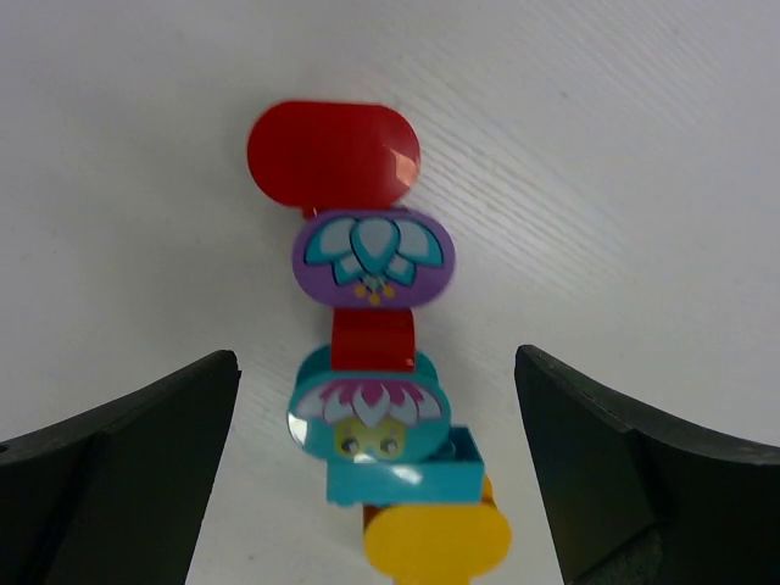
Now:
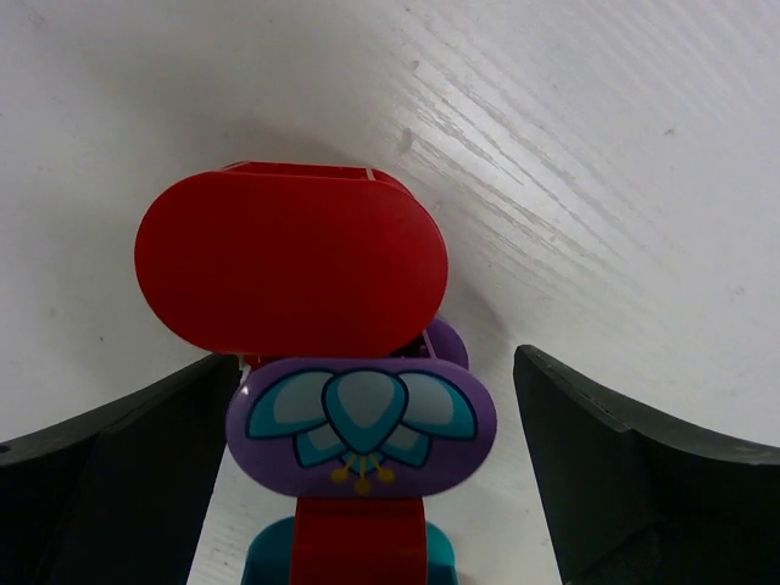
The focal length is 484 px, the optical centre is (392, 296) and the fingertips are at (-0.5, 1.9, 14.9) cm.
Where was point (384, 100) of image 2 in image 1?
[382, 78]
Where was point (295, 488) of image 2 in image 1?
[333, 300]
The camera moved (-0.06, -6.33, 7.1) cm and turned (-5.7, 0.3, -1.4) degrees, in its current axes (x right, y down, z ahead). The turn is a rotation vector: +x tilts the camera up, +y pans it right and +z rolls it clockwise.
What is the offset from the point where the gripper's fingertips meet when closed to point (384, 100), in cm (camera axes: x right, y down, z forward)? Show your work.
Match in image 1: (382, 78)
Lens distortion: small
Without the rotation = (382, 78) rotated by (5.7, -0.3, 1.4) degrees = (385, 17)
Shift in y = 17 − 100 = -83 px
Pixels from centre = 17 − 296 = -279 px
Depth = (focal length × move down − pixels from centre × move ahead) / shift = (484 × (-6.33) − (-279) × 7.1) / (-83) = (-3063.72 − (-1980.9)) / (-83) = -1082.82 / (-83) = 13.0 cm
Right of the camera = (x − centre x) × depth / focal length = (384 − 392) × 13.0 / 484 = -0.2 cm
Down from the camera = (y − centre y) × depth / focal length = (100 − 296) × 13.0 / 484 = -5.3 cm
From the fingertips = (right, down, depth) − fingertips = (-0.2, -5.3, 13.0) − (-0.5, 1.9, 14.9) = (0.3, -7.2, -1.9) cm
If I closed now, would that point be between the fingertips? no
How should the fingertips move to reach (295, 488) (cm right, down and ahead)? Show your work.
Match in image 1: (333, 300)
Lens distortion: small
Without the rotation = (333, 300) rotated by (5.7, -0.3, 1.4) degrees = (331, 250)
Shift in y = 250 − 488 = -238 px
Pixels from centre = 250 − 296 = -46 px
Depth = (focal length × move down − pixels from centre × move ahead) / shift = (484 × (-6.33) − (-46) × 7.1) / (-238) = (-3063.72 − (-326.6)) / (-238) = -2737.12 / (-238) = 11.5 cm
Right of the camera = (x − centre x) × depth / focal length = (295 − 392) × 11.5 / 484 = -2.3 cm
Down from the camera = (y − centre y) × depth / focal length = (488 − 296) × 11.5 / 484 = 4.6 cm
From the fingertips = (right, down, depth) − fingertips = (-2.3, 4.6, 11.5) − (-0.5, 1.9, 14.9) = (-1.8, 2.7, -3.4) cm
If I closed now, would that point be between the fingertips? maybe
